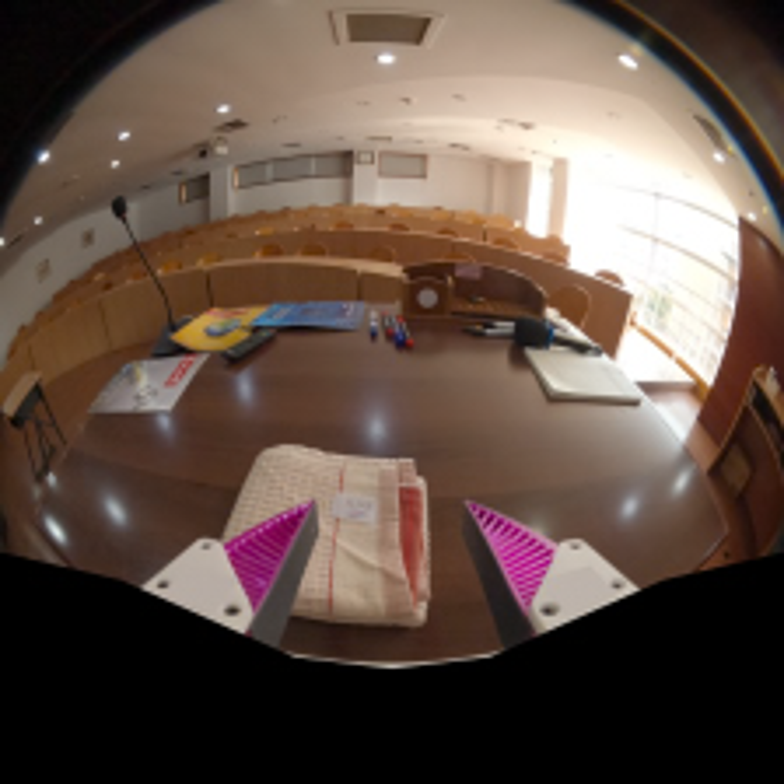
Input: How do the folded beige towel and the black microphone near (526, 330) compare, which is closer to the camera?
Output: The folded beige towel
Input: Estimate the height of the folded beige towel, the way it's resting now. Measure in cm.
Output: 4.5 centimeters
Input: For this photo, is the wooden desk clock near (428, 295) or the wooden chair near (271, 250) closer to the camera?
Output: The wooden desk clock
